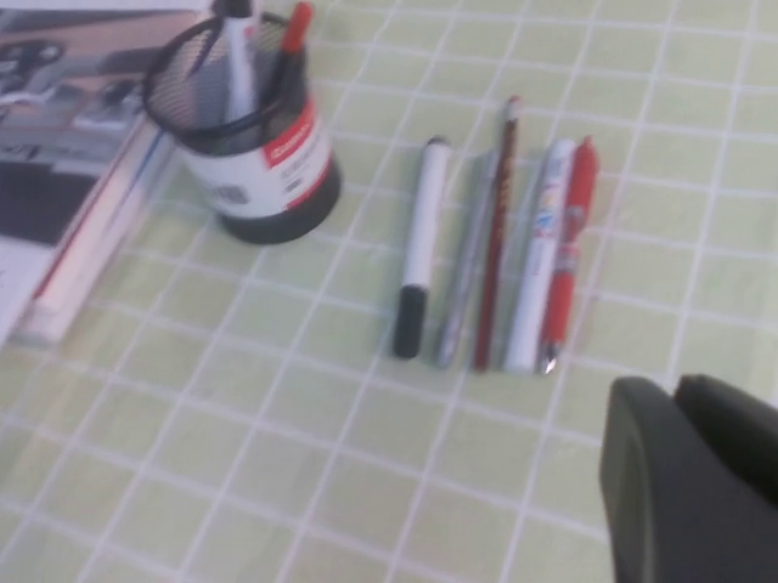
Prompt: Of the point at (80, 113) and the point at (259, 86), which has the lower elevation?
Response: It's the point at (80, 113).

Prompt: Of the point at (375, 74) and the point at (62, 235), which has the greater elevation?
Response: It's the point at (62, 235).

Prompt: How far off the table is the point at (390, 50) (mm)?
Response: Its height is 0 mm.

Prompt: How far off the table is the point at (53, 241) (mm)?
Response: It's 64 mm up.

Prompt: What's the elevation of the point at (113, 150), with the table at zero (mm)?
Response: Its height is 68 mm.

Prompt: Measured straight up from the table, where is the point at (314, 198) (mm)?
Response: Its height is 22 mm.

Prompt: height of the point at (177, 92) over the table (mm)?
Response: It's 86 mm up.

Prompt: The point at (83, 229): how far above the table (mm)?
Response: Its height is 53 mm.

